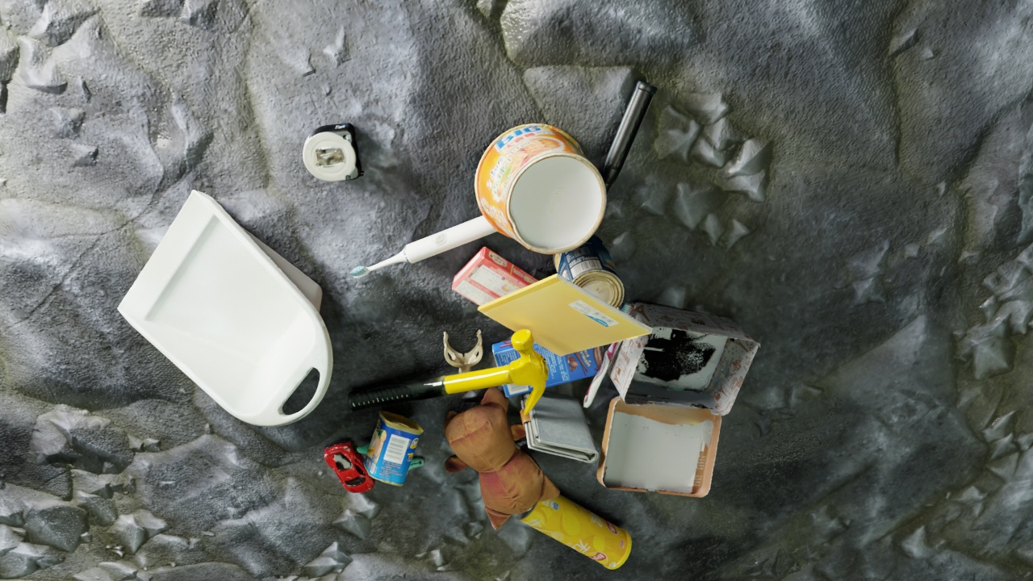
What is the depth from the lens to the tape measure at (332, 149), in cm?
89.2
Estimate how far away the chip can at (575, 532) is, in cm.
123.7
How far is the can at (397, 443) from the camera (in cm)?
107.5
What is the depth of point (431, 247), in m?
0.96
